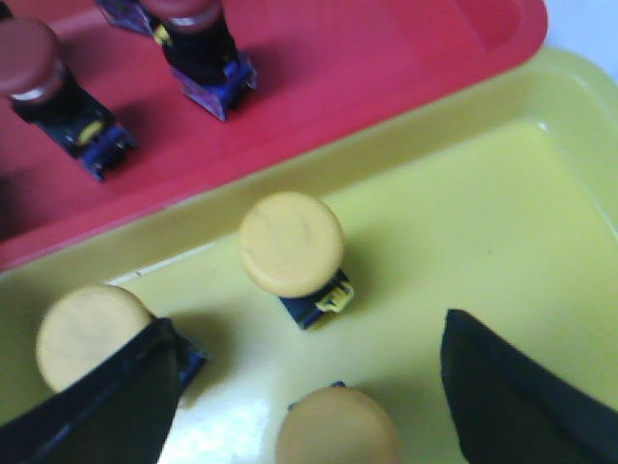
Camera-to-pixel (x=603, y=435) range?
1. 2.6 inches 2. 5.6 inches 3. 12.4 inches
1
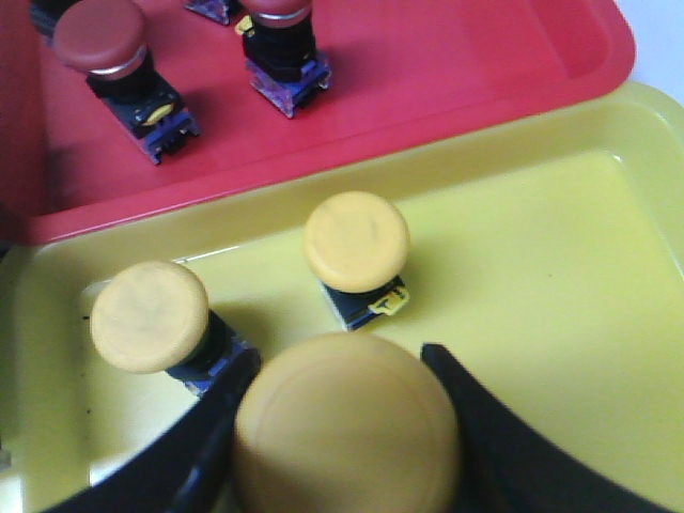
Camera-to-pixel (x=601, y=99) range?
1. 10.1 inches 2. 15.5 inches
1
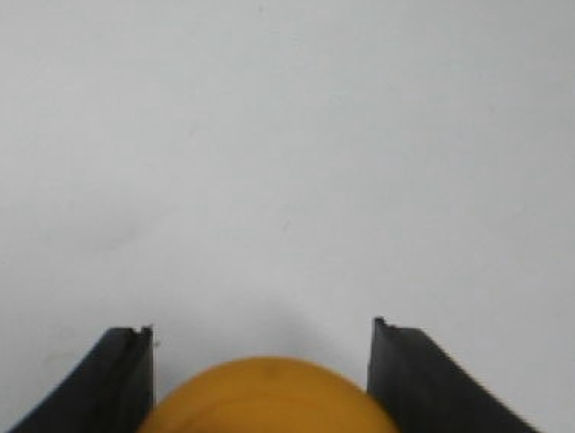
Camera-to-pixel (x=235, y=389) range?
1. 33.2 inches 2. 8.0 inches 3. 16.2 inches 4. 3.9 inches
4
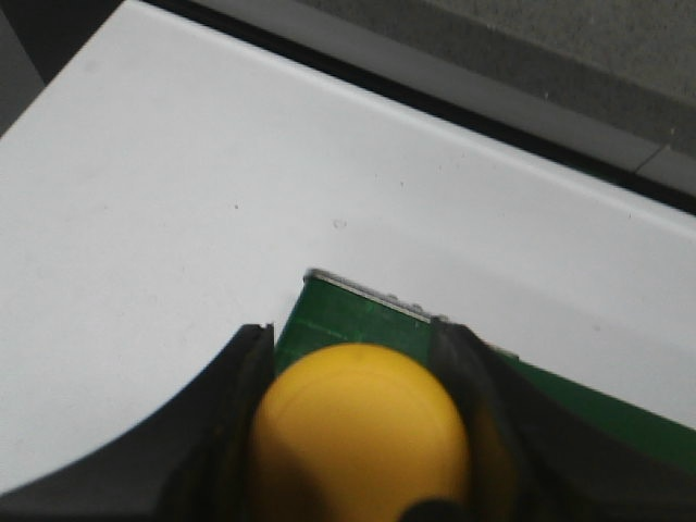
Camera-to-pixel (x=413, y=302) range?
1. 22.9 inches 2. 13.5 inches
2
